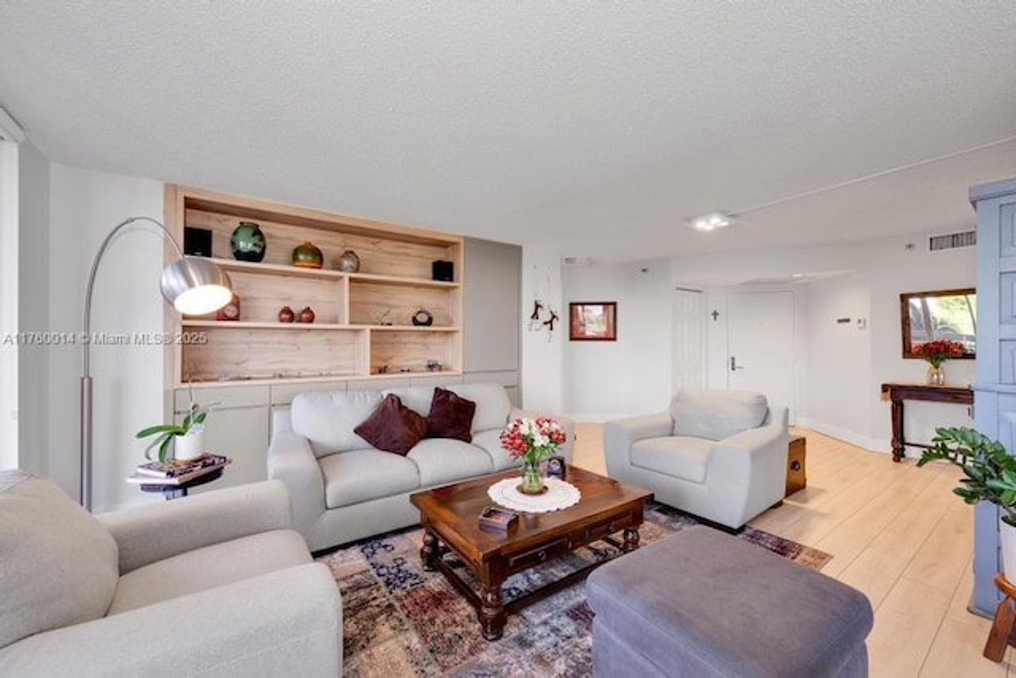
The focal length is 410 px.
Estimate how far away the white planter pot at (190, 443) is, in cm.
201.4
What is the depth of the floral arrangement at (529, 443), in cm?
210.9
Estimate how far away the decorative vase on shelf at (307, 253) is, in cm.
337.5
